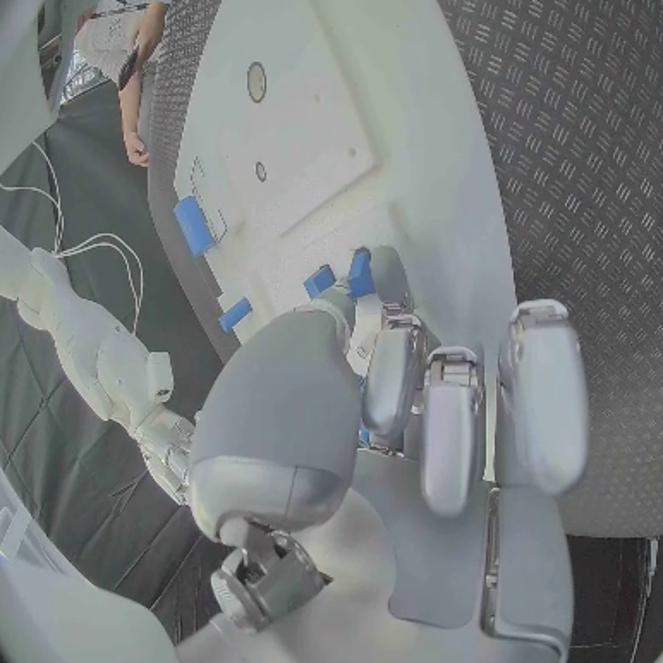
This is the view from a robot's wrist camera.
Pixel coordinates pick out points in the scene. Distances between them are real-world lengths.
pixel (464, 182) → pixel (514, 261) length	0.04 metres
pixel (354, 193) depth from viewpoint	0.12 metres
pixel (514, 261) z distance from camera	0.09 metres
pixel (457, 95) depth	0.07 metres
